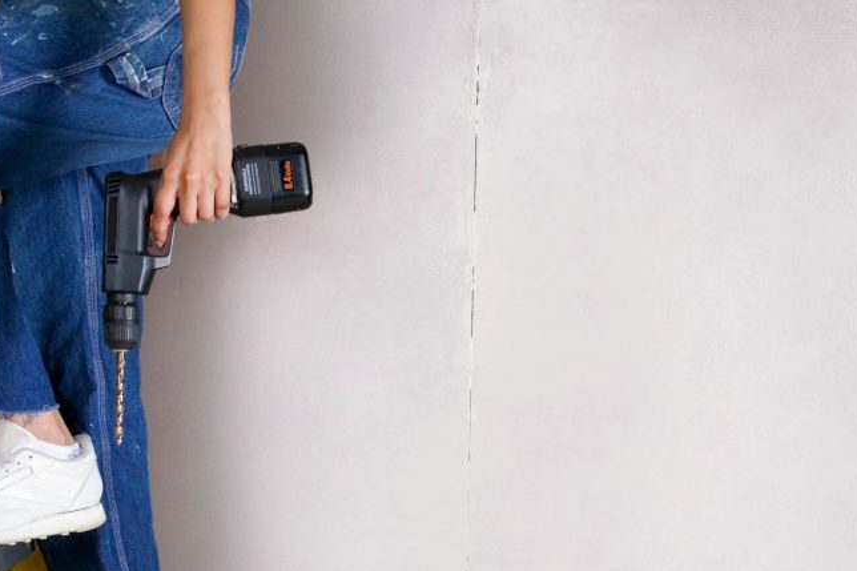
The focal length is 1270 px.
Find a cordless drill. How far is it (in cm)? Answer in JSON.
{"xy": [143, 260], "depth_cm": 138.8}
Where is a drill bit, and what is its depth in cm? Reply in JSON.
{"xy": [119, 397], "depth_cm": 147.4}
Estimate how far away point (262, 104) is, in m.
1.858
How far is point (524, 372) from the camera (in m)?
1.895
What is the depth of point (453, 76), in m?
1.837
